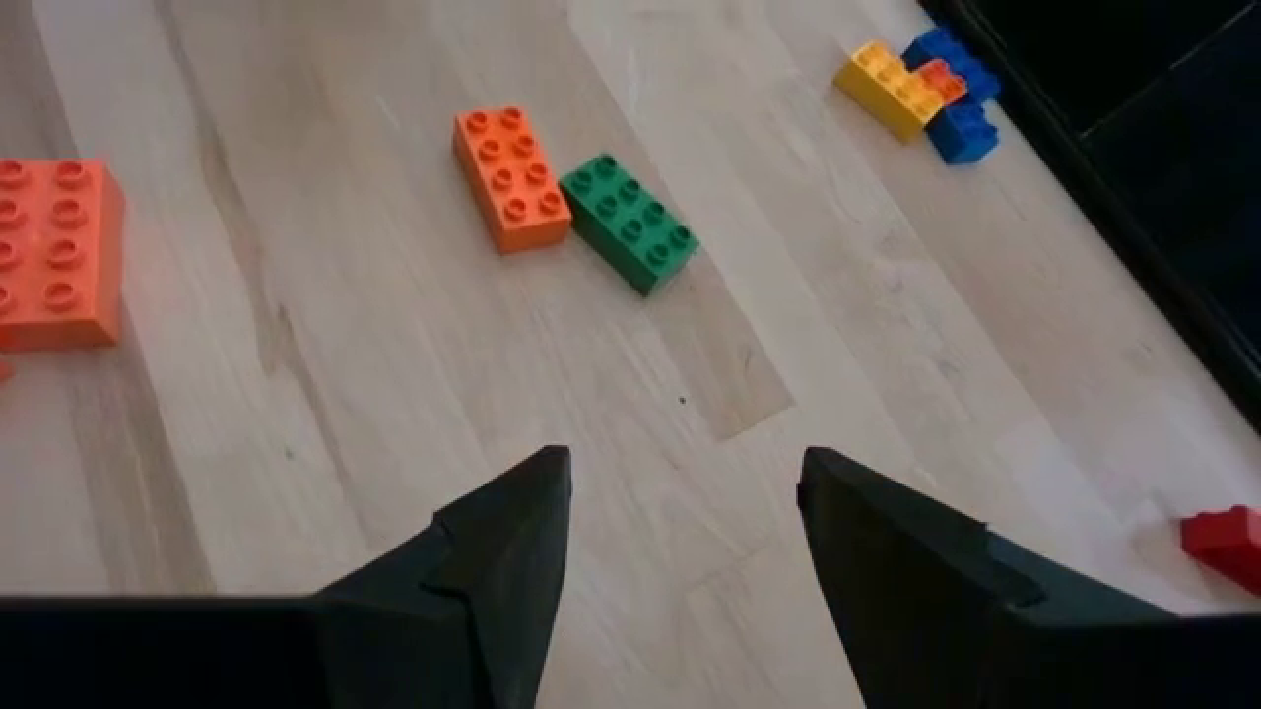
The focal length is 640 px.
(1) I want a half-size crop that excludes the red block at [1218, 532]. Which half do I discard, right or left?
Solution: right
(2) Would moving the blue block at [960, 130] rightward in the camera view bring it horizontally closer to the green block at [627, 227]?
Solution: no
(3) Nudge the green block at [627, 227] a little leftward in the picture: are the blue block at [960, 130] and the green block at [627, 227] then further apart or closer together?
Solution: further apart
